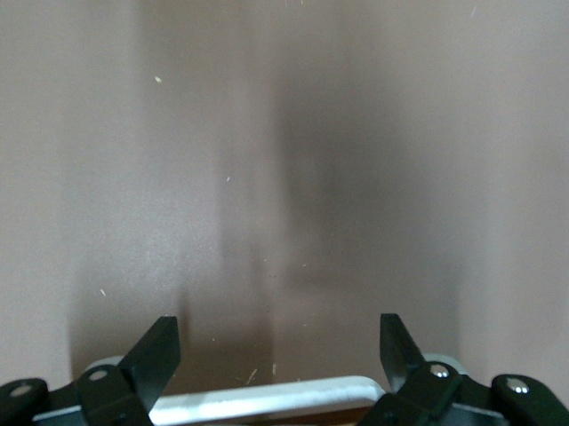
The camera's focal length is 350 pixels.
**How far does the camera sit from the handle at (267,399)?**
Close to 219 millimeters.

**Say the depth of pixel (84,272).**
Pixel (84,272) sits about 292 millimeters away.

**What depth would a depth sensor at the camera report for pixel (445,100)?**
About 337 millimeters.

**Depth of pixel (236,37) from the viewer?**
Looks like 307 millimeters.

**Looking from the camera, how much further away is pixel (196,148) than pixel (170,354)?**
Pixel (196,148) is 171 millimeters farther back.

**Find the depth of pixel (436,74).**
Depth: 335 millimeters.

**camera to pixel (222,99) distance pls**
Somewhere near 306 millimeters.

